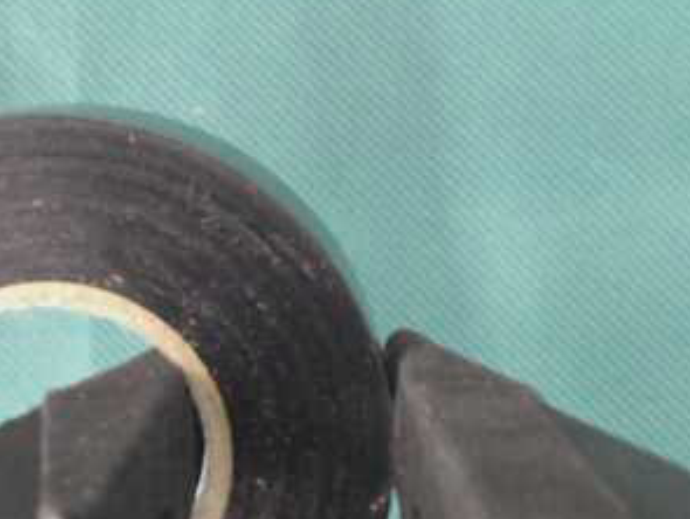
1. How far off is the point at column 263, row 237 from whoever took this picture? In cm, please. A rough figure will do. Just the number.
14
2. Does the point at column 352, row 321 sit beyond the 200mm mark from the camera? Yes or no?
no
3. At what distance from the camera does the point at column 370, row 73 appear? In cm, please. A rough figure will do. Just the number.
24
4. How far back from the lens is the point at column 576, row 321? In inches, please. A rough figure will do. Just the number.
9
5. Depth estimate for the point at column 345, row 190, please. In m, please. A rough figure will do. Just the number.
0.24
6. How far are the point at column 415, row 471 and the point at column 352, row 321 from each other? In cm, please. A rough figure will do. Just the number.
2
